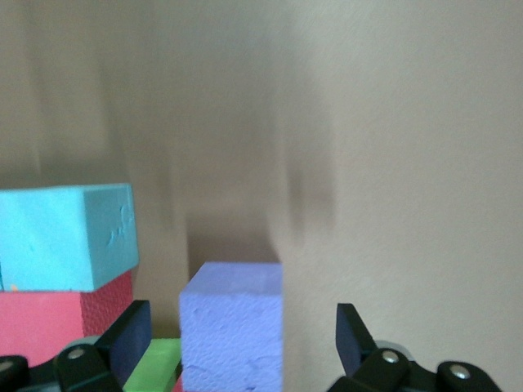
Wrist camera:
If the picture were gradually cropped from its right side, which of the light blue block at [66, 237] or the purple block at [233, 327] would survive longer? The light blue block.
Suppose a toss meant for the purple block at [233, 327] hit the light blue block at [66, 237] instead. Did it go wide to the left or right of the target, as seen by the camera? Left.
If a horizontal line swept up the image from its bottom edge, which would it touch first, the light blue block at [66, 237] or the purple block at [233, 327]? The purple block.
